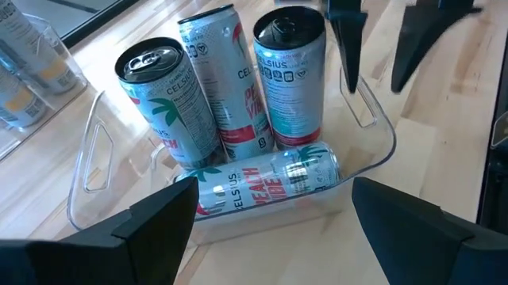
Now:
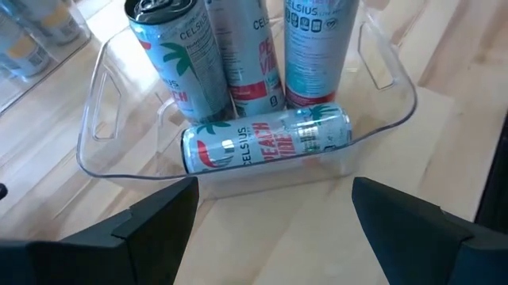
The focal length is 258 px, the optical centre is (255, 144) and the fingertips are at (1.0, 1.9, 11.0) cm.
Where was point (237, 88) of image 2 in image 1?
[226, 132]
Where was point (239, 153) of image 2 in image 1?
[231, 200]
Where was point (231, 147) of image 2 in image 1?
[223, 192]
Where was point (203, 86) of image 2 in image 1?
[192, 134]
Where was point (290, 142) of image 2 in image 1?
[280, 186]
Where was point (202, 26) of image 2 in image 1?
[187, 80]
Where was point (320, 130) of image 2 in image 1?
[308, 171]
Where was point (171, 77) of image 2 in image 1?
[161, 128]
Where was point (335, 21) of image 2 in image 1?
[305, 71]
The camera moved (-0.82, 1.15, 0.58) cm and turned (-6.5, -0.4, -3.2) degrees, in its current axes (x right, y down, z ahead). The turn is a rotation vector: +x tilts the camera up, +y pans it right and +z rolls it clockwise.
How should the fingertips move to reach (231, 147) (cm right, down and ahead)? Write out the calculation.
In image 1: (223, 192)
Lens distortion: small
With the camera's turn undone = (223, 192) rotated by (6.5, 0.4, 3.2) degrees = (223, 160)
Shift in y = 160 - 147 = 13 px
Pixels from centre = 160 - 144 = 16 px
Depth = (focal length × move down - pixels from centre × move ahead) / shift = (258 × 1.15 - 16 × 0.58) / 13 = (296.7 - 9.28) / 13 = 287.42 / 13 = 22.1 cm
Right of the camera = (x - centre x) × depth / focal length = (231 - 255) × 22.1 / 258 = -2.1 cm
Down from the camera = (y - centre y) × depth / focal length = (147 - 144) × 22.1 / 258 = 0.3 cm
Offset = (right, down, depth) - fingertips = (-2.1, 0.3, 22.1) - (1.0, 1.9, 11.0) = (-3.1, -1.6, 11.1) cm
Between the fingers? no
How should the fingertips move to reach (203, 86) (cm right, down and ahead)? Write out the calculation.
In image 1: (192, 134)
Lens distortion: small
With the camera's turn undone = (192, 134) rotated by (6.5, 0.4, 3.2) degrees = (195, 101)
Shift in y = 101 - 86 = 15 px
Pixels from centre = 101 - 144 = -43 px
Depth = (focal length × move down - pixels from centre × move ahead) / shift = (258 × 1.15 - (-43) × 0.58) / 15 = (296.7 - (-24.94)) / 15 = 321.64 / 15 = 21.4 cm
Right of the camera = (x - centre x) × depth / focal length = (203 - 255) × 21.4 / 258 = -4.3 cm
Down from the camera = (y - centre y) × depth / focal length = (86 - 144) × 21.4 / 258 = -4.8 cm
Offset = (right, down, depth) - fingertips = (-4.3, -4.8, 21.4) - (1.0, 1.9, 11.0) = (-5.3, -6.7, 10.4) cm
Between the fingers? no
